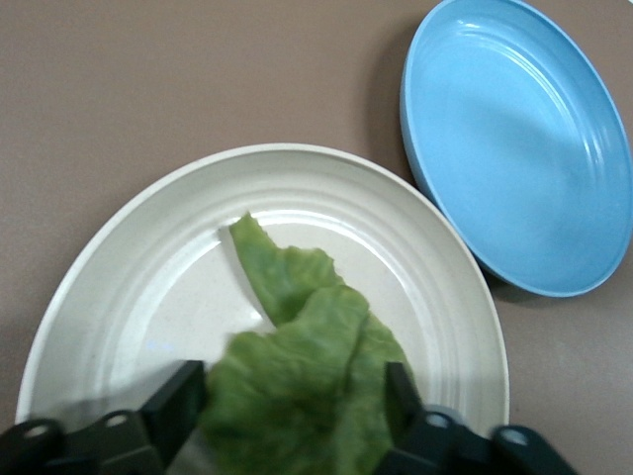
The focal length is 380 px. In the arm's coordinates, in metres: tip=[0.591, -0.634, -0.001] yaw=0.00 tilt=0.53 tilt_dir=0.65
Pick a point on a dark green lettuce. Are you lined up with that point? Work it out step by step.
Dark green lettuce: at (308, 341)
Where the gripper would land: (295, 386)
Offset right in the image ≈ -0.002 m
Offset up in the image ≈ 0.020 m
Image right, in the arm's axes = (cos(yaw), sin(yaw)) = (cos(0.00), sin(0.00)) = (1.000, 0.000)
Image up, in the arm's axes = (-sin(yaw), cos(yaw)) = (0.000, 1.000)
Move = offset right × image right + offset up × image up = -0.002 × (1.000, 0.000) + 0.020 × (0.000, 1.000) = (-0.002, 0.020) m
Goal = tip + move = (0.591, -0.634) + (-0.002, 0.020) = (0.589, -0.614) m
Distance to move = √((-0.002)² + 0.020²) = 0.02010 m
Lined up (within 0.02 m)? 0.02010 ≥ 0.02, so no
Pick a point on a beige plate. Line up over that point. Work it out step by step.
Beige plate: at (149, 268)
Where the gripper would land: (295, 386)
Offset right in the image ≈ -0.061 m
Offset up in the image ≈ 0.048 m
Image right, in the arm's axes = (cos(yaw), sin(yaw)) = (cos(0.00), sin(0.00)) = (1.000, 0.000)
Image up, in the arm's axes = (-sin(yaw), cos(yaw)) = (0.000, 1.000)
Move = offset right × image right + offset up × image up = -0.061 × (1.000, 0.000) + 0.048 × (0.000, 1.000) = (-0.061, 0.048) m
Goal = tip + move = (0.591, -0.634) + (-0.061, 0.048) = (0.530, -0.586) m
Distance to move = √((-0.061)² + 0.048²) = 0.078 m
Already lined up (within 0.02 m)? 0.078 ≥ 0.02, so no
